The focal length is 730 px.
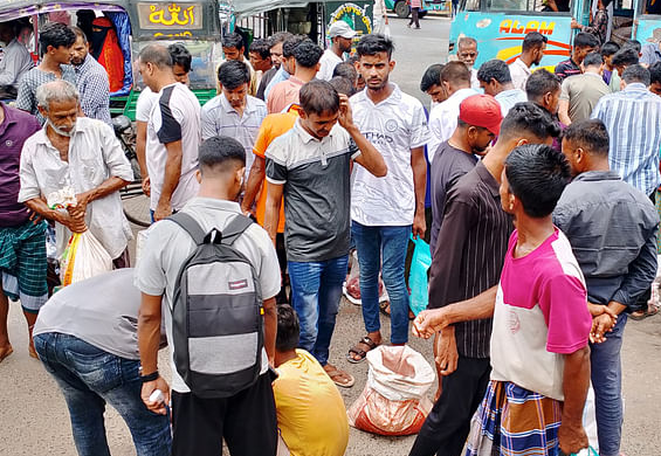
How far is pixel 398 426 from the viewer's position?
395 cm

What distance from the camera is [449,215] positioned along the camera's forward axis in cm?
295

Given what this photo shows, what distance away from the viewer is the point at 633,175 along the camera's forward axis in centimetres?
524

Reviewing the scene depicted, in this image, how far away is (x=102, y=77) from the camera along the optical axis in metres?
6.32

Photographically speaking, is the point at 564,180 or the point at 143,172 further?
the point at 143,172

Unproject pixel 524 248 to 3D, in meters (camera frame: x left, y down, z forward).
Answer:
(-0.69, 0.07, 2.54)

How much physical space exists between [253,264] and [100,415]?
121 cm

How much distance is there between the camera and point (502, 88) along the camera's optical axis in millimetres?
5559

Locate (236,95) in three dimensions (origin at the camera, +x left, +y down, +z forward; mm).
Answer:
(652, -932, 5195)

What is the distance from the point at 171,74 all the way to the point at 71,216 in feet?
4.47

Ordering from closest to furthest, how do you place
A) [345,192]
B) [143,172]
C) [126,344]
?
[126,344] < [345,192] < [143,172]

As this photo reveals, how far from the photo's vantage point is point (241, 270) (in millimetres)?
2571

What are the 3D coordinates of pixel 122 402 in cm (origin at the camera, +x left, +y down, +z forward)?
(85, 72, 306)

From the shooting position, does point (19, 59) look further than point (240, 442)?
Yes

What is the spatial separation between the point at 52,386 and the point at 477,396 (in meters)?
2.77

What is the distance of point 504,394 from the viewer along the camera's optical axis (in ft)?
8.77

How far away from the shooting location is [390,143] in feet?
14.9

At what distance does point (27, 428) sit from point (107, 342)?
5.43 ft

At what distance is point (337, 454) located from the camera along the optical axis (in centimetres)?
352

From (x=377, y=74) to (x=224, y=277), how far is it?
238 cm

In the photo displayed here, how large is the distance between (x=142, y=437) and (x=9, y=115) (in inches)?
98.8

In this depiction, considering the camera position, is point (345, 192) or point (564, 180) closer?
point (564, 180)

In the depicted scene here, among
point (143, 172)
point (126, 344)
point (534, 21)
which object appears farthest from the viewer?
point (534, 21)
